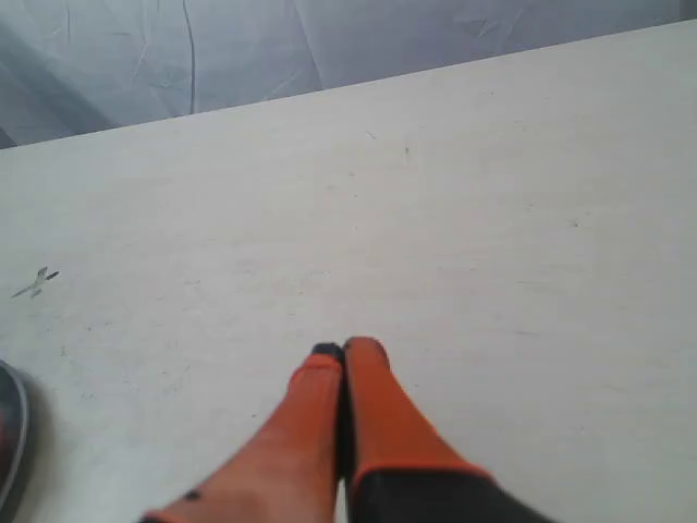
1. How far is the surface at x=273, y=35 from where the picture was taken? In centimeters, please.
80.7 centimeters.
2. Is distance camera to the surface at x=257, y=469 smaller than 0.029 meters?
No.
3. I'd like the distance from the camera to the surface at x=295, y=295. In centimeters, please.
39.7 centimeters.
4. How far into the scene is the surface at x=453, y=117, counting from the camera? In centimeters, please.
54.5 centimeters.
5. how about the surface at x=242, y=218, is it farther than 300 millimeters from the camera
Yes.
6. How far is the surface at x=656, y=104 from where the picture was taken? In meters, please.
0.469 meters.
